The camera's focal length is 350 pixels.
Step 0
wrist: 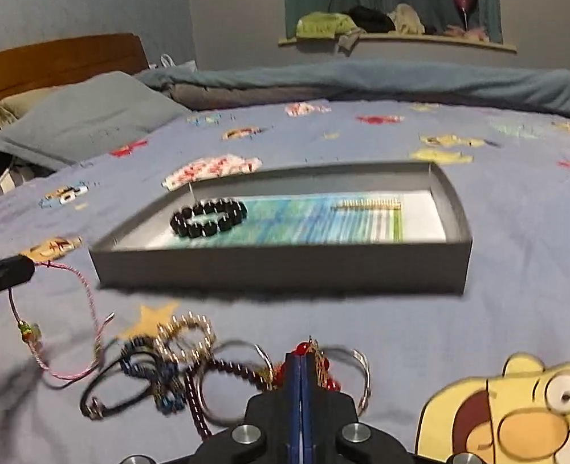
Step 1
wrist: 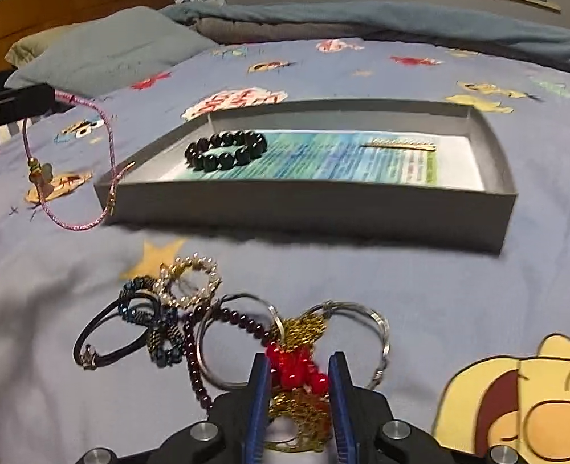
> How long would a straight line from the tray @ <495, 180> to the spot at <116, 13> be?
A string stretched from the tray @ <495, 180> to the spot at <116, 13> would measure 141.5 cm.
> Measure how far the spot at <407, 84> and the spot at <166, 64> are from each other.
The segment joining the spot at <407, 84> and the spot at <166, 64> has a length of 76.2 cm.
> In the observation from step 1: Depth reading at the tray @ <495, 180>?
The depth of the tray @ <495, 180> is 19.6 cm.
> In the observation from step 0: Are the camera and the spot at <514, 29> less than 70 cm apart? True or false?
False.
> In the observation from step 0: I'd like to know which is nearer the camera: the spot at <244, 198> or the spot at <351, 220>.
Of the spot at <244, 198> and the spot at <351, 220>, the camera is closer to the spot at <351, 220>.
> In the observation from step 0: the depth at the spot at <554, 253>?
Looking through the camera, the spot at <554, 253> is about 22.0 cm away.
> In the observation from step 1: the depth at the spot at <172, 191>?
The camera is separated from the spot at <172, 191> by 22.1 cm.
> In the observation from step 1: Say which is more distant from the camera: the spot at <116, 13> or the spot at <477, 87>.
Between the spot at <116, 13> and the spot at <477, 87>, the greater distance from the camera belongs to the spot at <116, 13>.
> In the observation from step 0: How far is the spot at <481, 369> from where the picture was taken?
The range from the camera to the spot at <481, 369> is 14.5 cm.
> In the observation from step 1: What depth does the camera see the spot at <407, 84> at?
The depth at the spot at <407, 84> is 51.9 cm.
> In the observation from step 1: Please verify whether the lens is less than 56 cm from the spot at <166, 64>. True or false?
False.
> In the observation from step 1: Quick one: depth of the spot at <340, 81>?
In camera coordinates, the spot at <340, 81> has a depth of 56.7 cm.
